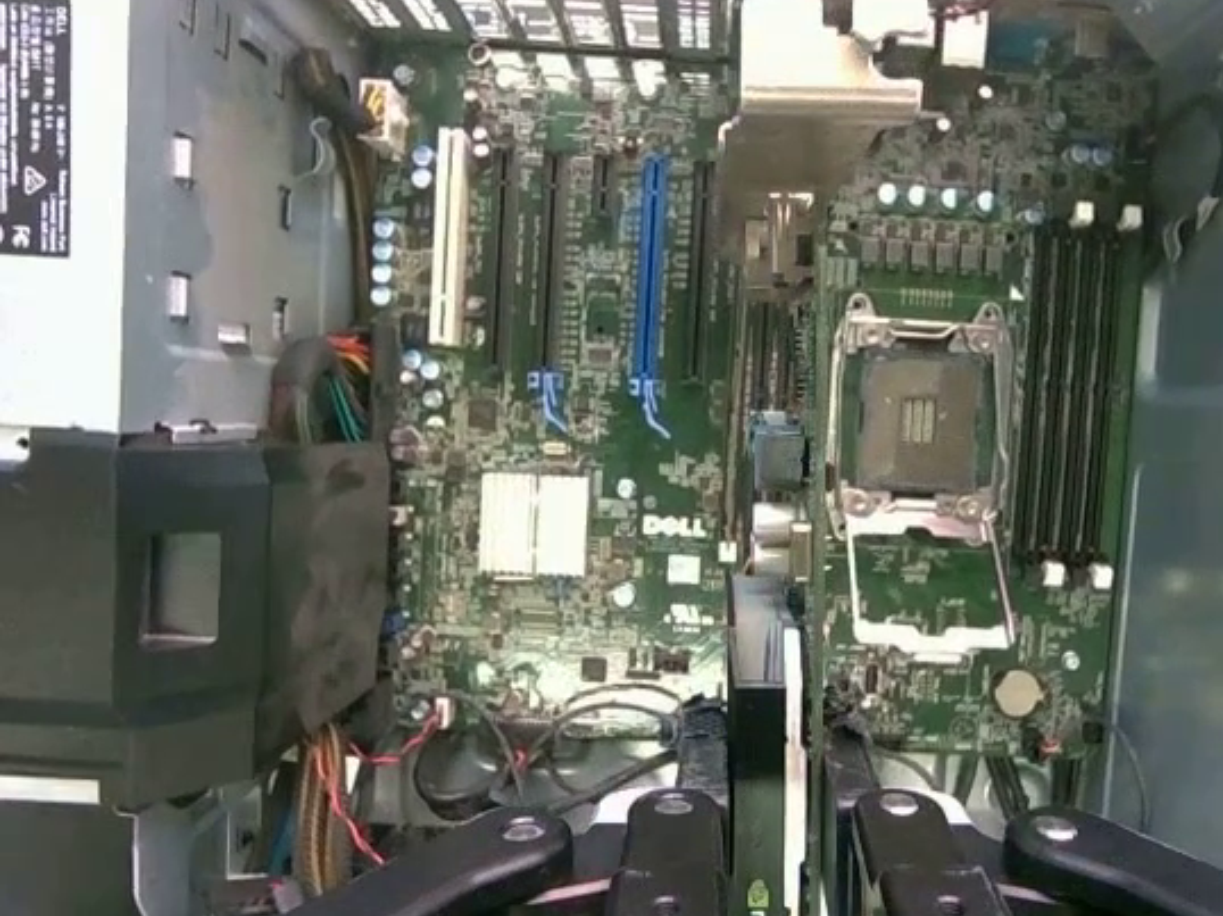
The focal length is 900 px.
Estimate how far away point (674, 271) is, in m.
0.370
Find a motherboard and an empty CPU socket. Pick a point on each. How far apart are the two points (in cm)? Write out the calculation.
Motherboard: at (571, 523), depth ≈ 36.9 cm
Empty CPU socket: at (914, 419), depth ≈ 37.5 cm
Offset in the image plane ≈ 14.9 cm
Depth offset = 37.5 − 36.9 = 0.6 cm
Total distance = √(offset in the image plane² + depth offset²) = √(14.9² + 0.6²) = 14.9 cm
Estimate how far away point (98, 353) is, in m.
0.225
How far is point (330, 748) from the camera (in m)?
0.319
